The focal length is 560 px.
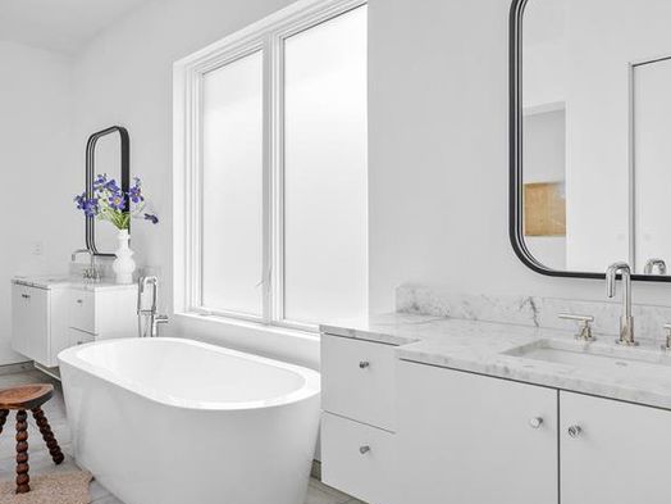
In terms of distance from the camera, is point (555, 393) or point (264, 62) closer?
point (555, 393)

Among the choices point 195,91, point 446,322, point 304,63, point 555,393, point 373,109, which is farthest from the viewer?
point 195,91

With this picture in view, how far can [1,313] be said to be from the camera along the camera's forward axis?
14.7 feet

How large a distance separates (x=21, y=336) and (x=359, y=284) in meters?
3.04

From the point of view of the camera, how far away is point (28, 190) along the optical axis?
4.62 metres

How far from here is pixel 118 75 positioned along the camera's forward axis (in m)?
4.16

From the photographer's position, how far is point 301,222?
116 inches

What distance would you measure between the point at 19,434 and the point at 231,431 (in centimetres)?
119

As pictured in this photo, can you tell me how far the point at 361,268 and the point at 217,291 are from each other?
1234mm

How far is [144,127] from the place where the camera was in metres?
3.87

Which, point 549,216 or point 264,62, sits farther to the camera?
point 264,62

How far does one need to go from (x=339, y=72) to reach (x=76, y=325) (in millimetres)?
2481

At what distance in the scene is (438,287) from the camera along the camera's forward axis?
83.6 inches

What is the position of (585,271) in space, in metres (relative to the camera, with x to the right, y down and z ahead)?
(0.76, 0.06, 1.74)

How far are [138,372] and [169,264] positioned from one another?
2.61 ft

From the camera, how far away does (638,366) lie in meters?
1.48

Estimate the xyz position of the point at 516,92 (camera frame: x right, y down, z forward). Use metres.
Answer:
(0.60, -0.53, 1.88)

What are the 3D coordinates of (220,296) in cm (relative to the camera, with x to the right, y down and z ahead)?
(-72, 28, 346)

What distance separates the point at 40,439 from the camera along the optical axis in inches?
120

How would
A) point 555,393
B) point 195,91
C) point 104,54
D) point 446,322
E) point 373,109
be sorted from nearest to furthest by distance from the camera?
point 555,393 < point 446,322 < point 373,109 < point 195,91 < point 104,54

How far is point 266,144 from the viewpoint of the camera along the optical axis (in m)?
3.07

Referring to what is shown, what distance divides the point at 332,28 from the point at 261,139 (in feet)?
2.41

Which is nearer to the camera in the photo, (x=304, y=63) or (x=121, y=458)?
(x=121, y=458)
